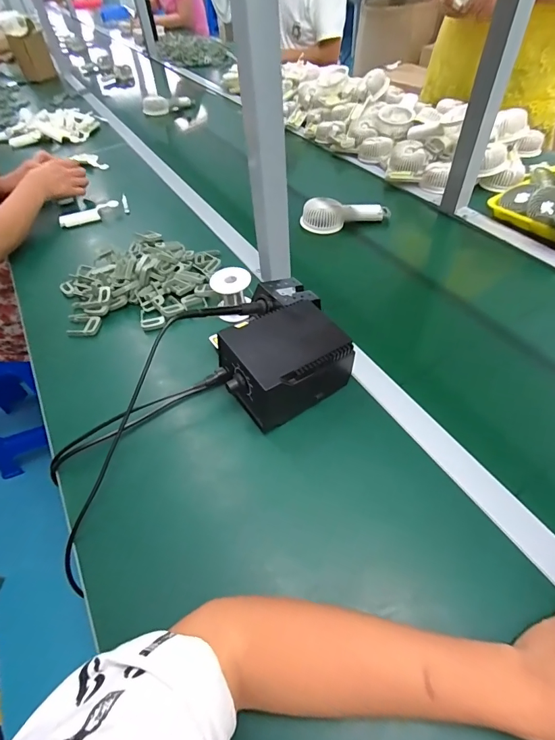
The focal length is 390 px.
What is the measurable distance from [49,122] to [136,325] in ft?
3.500

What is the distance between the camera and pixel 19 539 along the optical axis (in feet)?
3.836

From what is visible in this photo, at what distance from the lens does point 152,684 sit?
0.250m

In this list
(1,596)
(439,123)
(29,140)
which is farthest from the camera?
(29,140)

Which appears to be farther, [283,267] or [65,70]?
[65,70]

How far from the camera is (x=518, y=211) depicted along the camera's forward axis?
74.1 centimetres

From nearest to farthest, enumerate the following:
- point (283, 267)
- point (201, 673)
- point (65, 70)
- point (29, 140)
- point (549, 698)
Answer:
point (201, 673) < point (549, 698) < point (283, 267) < point (29, 140) < point (65, 70)

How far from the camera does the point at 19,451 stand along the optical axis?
1.241 metres

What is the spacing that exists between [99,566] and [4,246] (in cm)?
69.8

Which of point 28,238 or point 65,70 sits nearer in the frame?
point 28,238

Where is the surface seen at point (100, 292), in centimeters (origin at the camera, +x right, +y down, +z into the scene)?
(-29.7, -13.0, 65.0)

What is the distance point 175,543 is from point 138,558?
0.145 ft

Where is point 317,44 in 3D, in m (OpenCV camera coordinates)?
(0.164, -1.332, 1.578)

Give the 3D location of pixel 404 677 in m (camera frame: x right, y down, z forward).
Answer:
(0.096, 0.234, 0.293)

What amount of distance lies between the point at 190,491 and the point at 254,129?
46.9cm

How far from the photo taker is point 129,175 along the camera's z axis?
3.516 ft

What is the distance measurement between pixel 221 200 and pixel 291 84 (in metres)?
0.931

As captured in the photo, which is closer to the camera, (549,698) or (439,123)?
(549,698)

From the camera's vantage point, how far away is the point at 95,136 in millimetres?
1259

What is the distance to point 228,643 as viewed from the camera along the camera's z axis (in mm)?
300

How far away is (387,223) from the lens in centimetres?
81.9

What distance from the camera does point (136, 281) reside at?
658mm

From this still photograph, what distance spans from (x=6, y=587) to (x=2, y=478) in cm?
33.0
